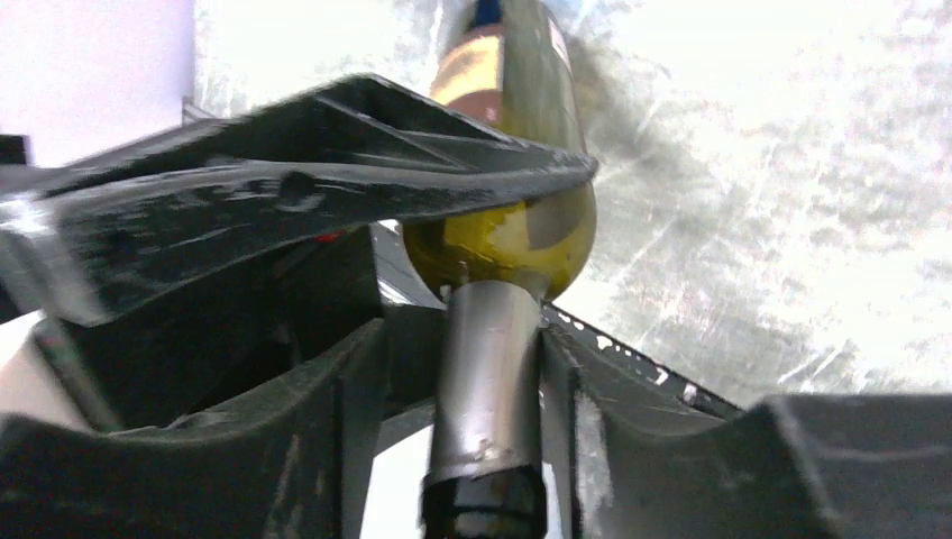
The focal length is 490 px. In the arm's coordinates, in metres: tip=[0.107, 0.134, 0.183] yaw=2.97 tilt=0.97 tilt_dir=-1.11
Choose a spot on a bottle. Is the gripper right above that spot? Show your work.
Bottle: at (520, 244)
Going straight down, the gripper lands at: (677, 267)
Offset right in the image: about 0.016 m, ignoring height (the point only appears left of the landing spot because of the viewpoint)
Offset up in the image: about 0.026 m
Image right, in the arm's axes = (cos(yaw), sin(yaw)) = (cos(2.97), sin(2.97)) = (-0.985, 0.171)
Image up, in the arm's axes = (-sin(yaw), cos(yaw)) = (-0.171, -0.985)
Move = offset right * image right + offset up * image up = 0.016 * (-0.985, 0.171) + 0.026 * (-0.171, -0.985) = (-0.020, -0.023) m
New position = tip + move = (0.107, 0.134) + (-0.020, -0.023) = (0.087, 0.111) m
Distance to move = sqrt((-0.020)^2 + (-0.023)^2) = 0.030 m
Lined up (within 0.02 m)? 0.030 >= 0.02, so no
